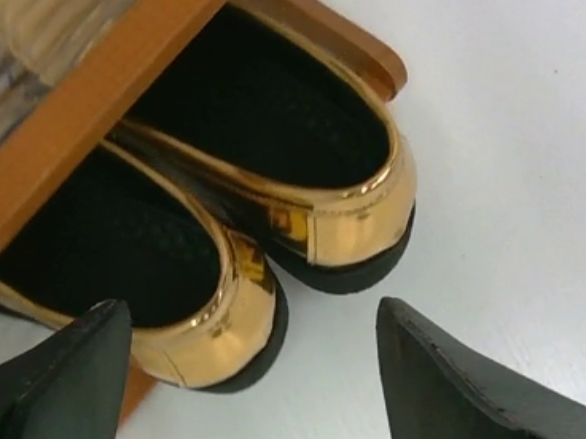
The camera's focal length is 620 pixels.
Looking through the camera, the surface at [311, 78] is about 0.27 m away.
The surface at [566, 264] and the surface at [392, 10] are 0.18 m apart.
The z-distance from the camera to the surface at [566, 264] is 0.34 m.
For the surface at [456, 137] versus the surface at [352, 217], closer to the camera is the surface at [352, 217].
For the surface at [86, 260] versus the surface at [392, 10], the deeper object is the surface at [392, 10].
